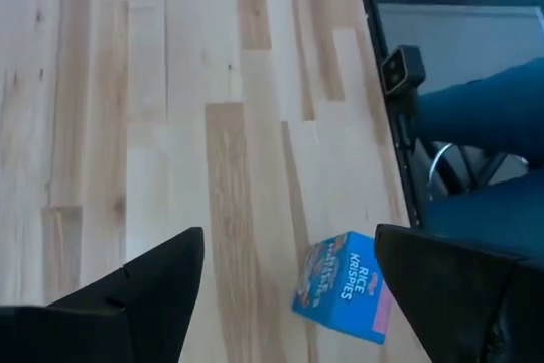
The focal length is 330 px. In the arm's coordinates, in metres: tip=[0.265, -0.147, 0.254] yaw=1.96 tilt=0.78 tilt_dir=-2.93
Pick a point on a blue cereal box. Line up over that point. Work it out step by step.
Blue cereal box: at (344, 298)
Going straight down, the gripper lands at: (227, 300)
Gap right in the image ≈ 0.075 m
Gap up in the image ≈ -0.007 m
Image right, in the arm's axes = (cos(yaw), sin(yaw)) = (cos(1.96), sin(1.96)) = (-0.379, 0.925)
Image up, in the arm's axes = (-sin(yaw), cos(yaw)) = (-0.925, -0.379)
Move = gap right · image right + gap up · image up = 0.075 · (-0.379, 0.925) + (-0.007) · (-0.925, -0.379) = (-0.022, 0.072) m
Goal = tip + move = (0.265, -0.147) + (-0.022, 0.072) = (0.243, -0.075) m
Length of the move = √((-0.022)² + 0.072²) = 0.075 m
Lined up before moving (within 0.02 m)? 0.075 ≥ 0.02, so no
